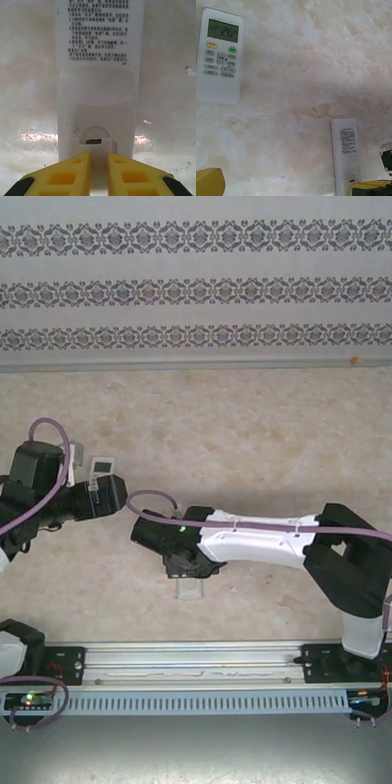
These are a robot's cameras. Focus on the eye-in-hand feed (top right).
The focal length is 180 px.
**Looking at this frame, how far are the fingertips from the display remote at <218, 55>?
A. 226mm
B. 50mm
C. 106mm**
A.

